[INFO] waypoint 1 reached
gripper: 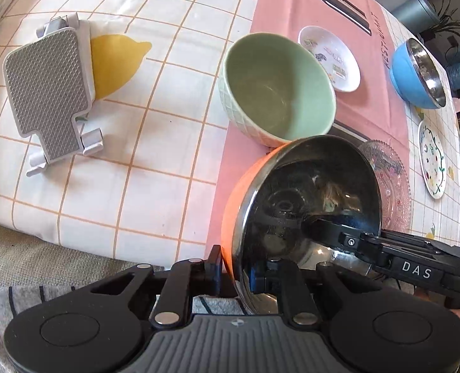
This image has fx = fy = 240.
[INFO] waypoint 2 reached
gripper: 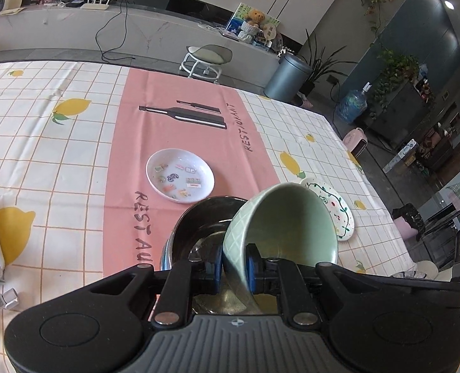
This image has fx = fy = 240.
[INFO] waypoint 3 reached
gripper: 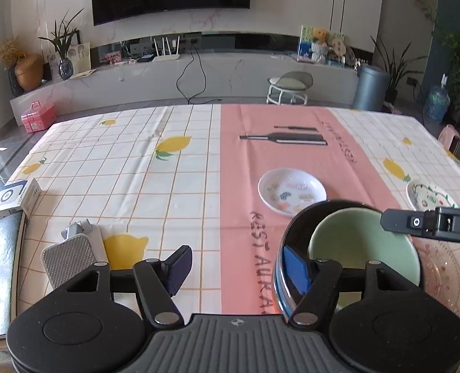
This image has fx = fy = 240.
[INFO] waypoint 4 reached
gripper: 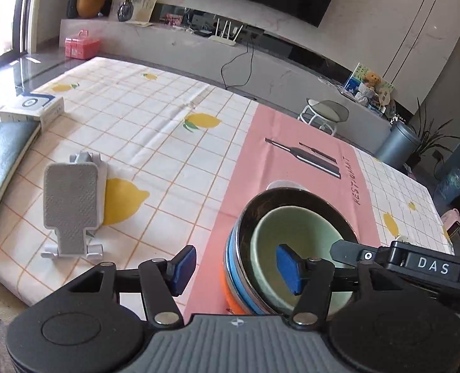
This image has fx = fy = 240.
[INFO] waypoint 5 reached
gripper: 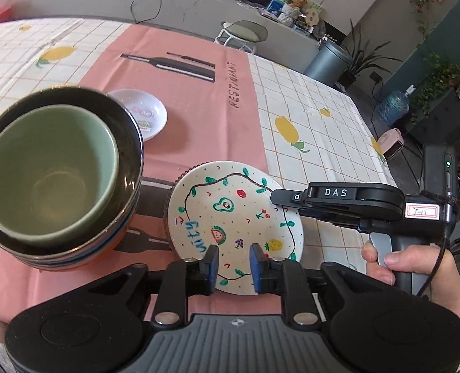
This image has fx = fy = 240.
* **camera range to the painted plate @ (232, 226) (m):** 0.236
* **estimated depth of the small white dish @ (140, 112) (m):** 0.281
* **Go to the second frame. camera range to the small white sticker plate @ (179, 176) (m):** 0.332
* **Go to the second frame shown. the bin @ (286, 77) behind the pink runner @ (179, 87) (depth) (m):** 1.155
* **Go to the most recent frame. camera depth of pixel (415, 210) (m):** 0.141
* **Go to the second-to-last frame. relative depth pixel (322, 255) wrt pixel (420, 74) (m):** -1.177
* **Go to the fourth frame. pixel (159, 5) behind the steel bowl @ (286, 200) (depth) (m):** 1.311
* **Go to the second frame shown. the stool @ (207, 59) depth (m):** 1.355
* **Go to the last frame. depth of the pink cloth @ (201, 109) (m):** 0.335
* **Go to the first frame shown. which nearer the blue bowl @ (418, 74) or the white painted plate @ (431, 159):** blue bowl
